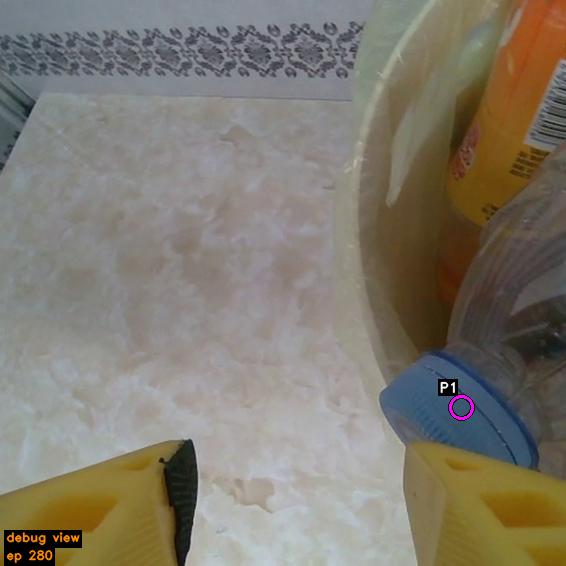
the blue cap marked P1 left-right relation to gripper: right
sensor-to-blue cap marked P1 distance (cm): 9
